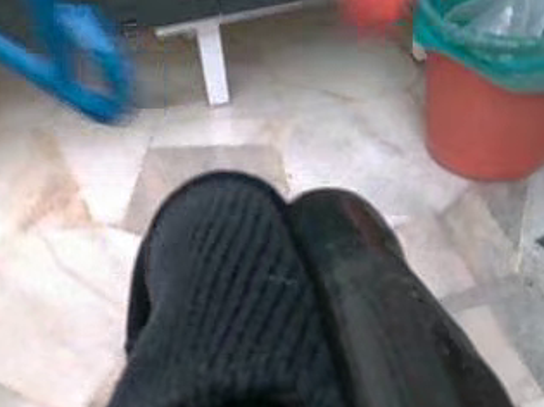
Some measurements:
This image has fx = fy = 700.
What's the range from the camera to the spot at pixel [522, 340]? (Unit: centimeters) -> Around 90.1 cm.
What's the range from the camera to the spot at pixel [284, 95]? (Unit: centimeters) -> Around 126.9 cm.
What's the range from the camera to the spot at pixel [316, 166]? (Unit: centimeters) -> Around 113.7 cm.
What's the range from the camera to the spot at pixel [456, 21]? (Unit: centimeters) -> Around 106.6 cm.
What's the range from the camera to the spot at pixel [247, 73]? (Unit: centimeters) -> Around 132.2 cm.
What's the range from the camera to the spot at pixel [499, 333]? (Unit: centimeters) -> Around 90.8 cm.
